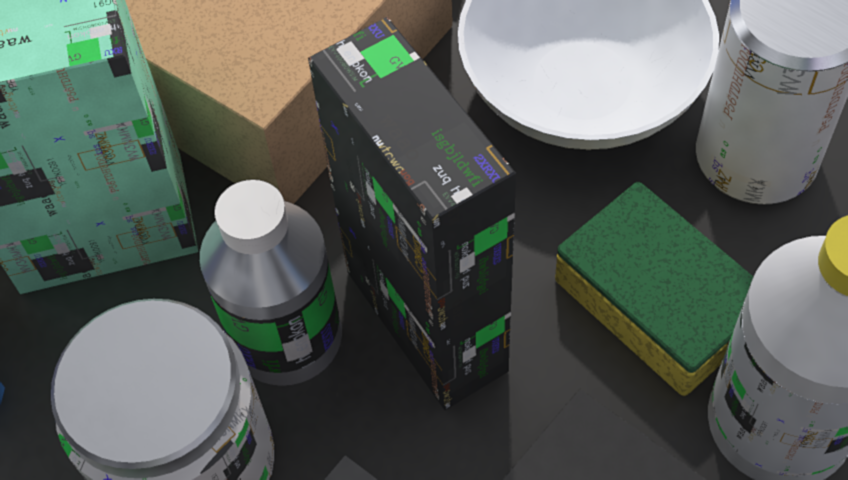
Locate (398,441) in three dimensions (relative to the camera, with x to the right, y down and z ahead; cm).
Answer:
(-1.2, 9.8, 63.2)

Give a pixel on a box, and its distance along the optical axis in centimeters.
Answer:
[419,208], 49.2 centimeters

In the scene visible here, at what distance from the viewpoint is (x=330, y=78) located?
52.0cm

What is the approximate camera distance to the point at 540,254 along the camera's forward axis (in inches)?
26.86

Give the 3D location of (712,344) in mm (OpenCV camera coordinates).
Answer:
(136, 49, 615)

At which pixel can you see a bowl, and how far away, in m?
(588, 65), 0.739 m

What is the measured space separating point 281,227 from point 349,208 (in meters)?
0.047

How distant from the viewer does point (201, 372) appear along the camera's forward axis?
1.791 feet

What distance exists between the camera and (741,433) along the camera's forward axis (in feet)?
1.935

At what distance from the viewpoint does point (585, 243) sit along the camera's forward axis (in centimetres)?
64.6

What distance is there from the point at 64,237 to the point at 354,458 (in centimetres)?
18.2

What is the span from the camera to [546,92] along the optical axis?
73.1 centimetres

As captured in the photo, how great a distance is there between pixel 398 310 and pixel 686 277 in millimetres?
142

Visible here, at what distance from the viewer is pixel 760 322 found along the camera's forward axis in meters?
0.527

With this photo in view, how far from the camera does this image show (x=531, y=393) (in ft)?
2.106

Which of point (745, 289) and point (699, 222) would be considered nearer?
point (745, 289)

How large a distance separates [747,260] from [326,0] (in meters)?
0.257

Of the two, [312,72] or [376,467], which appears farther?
[376,467]

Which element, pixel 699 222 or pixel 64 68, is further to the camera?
pixel 699 222
